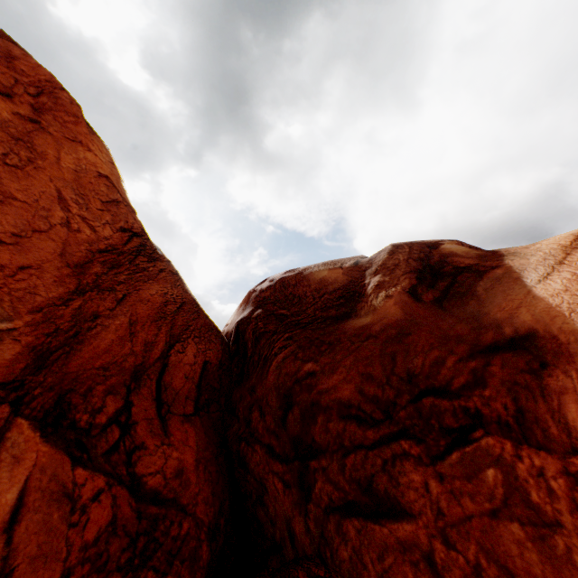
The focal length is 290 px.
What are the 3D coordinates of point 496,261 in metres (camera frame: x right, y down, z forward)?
(6.06, -0.81, 8.45)

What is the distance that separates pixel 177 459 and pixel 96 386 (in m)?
2.87

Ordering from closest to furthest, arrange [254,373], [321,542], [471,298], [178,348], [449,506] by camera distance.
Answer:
[449,506] → [321,542] → [471,298] → [178,348] → [254,373]

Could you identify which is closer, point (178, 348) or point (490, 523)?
point (490, 523)

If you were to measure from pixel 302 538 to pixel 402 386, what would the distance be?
15.1ft

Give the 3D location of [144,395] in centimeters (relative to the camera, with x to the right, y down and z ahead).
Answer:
(-402, 296, 807)

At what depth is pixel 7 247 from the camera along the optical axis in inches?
271

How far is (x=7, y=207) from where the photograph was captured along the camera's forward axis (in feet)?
23.4

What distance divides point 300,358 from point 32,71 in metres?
12.1

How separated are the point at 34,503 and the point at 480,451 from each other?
7.78m

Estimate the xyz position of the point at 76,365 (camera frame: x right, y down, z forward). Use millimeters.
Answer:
(-4953, 1777, 6730)

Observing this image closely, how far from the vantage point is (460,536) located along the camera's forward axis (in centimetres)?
525

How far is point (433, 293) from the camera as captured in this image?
8.70 meters

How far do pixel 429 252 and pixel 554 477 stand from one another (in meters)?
6.83

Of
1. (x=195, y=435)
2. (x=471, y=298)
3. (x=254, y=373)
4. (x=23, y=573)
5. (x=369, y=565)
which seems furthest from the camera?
(x=254, y=373)

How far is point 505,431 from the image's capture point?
5457 mm

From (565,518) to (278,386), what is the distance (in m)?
6.83

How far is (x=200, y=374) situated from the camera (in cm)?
1052

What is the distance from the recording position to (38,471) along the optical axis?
4891mm

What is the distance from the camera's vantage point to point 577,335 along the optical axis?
571cm

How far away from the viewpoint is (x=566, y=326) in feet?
19.5

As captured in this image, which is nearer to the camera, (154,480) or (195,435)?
(154,480)
